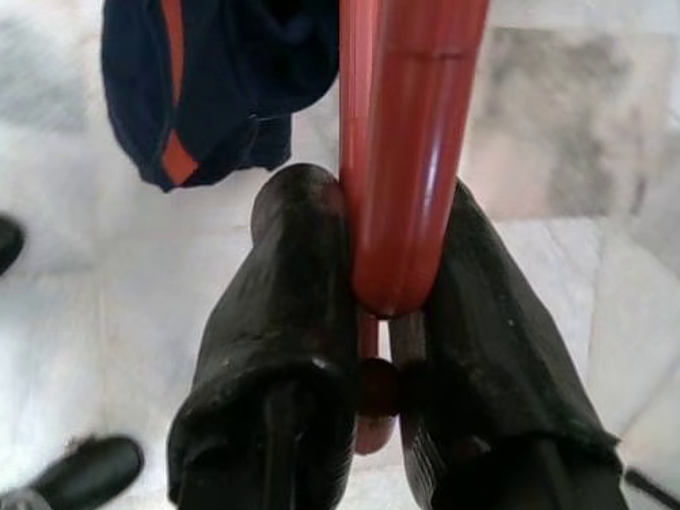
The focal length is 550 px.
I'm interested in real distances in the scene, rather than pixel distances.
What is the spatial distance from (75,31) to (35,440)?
489 millimetres

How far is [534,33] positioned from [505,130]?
0.564ft

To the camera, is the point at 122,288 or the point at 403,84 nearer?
the point at 403,84

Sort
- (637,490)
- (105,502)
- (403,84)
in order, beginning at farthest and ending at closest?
1. (637,490)
2. (105,502)
3. (403,84)

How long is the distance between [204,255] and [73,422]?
0.23m

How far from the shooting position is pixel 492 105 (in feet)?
2.62

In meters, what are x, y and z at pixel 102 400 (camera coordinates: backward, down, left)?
(-0.620, 0.163, 0.266)

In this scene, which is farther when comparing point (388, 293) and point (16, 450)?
point (16, 450)

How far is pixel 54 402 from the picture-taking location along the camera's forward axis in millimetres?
610

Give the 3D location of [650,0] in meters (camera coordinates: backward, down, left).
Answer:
(-0.885, -0.419, -0.512)

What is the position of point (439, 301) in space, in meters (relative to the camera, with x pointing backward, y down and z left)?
(-0.063, 0.005, -0.011)

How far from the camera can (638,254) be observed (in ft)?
2.69

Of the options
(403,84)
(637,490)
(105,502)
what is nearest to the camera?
(403,84)

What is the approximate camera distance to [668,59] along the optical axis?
0.88 meters

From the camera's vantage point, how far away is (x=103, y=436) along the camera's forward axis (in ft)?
2.02

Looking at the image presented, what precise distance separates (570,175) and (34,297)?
0.73m

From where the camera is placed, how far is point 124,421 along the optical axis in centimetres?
62.3

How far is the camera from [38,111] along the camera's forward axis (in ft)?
2.18

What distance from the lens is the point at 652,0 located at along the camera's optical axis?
886 mm

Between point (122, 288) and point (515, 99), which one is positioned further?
point (515, 99)

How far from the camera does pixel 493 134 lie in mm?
793

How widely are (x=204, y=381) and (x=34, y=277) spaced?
25.91 inches

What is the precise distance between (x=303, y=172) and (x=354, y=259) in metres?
0.02
